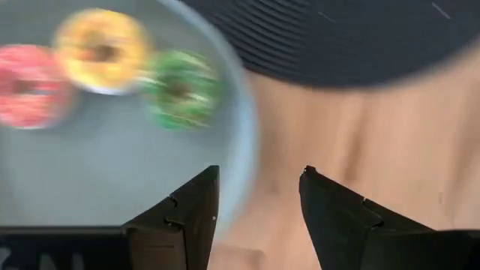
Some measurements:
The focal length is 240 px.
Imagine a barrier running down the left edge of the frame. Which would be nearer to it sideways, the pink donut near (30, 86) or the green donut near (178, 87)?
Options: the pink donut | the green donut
the pink donut
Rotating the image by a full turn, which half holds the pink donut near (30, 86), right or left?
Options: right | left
left
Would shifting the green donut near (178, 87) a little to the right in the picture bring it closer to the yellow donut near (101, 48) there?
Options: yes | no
no
